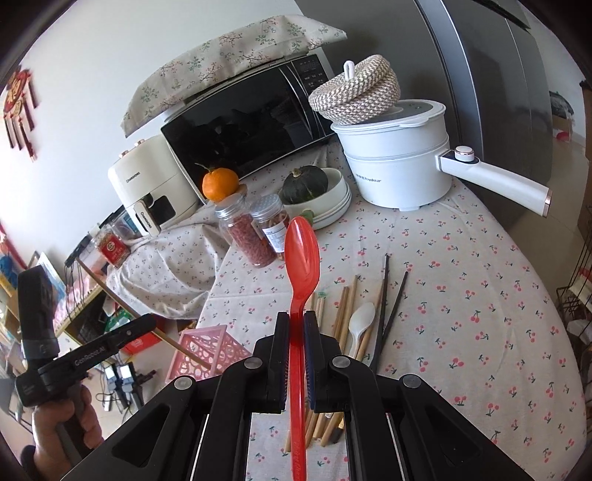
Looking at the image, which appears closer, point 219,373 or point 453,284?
point 219,373

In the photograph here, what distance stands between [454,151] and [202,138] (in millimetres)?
537

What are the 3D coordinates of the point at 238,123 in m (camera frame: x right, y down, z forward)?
(-0.147, -0.339, 0.476)

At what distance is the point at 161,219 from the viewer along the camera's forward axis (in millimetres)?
590

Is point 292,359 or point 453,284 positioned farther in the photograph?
point 453,284

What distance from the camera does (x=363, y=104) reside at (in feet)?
0.930

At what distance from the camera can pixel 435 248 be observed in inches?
12.20

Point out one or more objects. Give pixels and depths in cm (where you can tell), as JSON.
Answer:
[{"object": "pink basket", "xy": [207, 352], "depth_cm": 27.9}, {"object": "red spoon", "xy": [300, 259], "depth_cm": 12.7}, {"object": "squash", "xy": [307, 185], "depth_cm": 42.8}, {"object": "white electric pot", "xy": [400, 163], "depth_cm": 32.4}, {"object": "white spoon", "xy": [361, 322], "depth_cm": 26.9}, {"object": "chopstick", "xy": [167, 338]}]

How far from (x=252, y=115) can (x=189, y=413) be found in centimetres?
59.1

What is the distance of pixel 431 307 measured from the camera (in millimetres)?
251

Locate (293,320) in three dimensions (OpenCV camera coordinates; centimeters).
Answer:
(-0.2, 3.1, 11.6)

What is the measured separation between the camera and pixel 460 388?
16.4 cm

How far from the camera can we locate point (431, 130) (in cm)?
27.4

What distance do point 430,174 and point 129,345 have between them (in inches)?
52.18

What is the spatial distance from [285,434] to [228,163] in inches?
22.65

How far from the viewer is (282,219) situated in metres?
0.387

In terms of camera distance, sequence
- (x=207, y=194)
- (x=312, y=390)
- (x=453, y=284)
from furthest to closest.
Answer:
(x=207, y=194) → (x=453, y=284) → (x=312, y=390)

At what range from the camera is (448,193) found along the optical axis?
1.235 feet
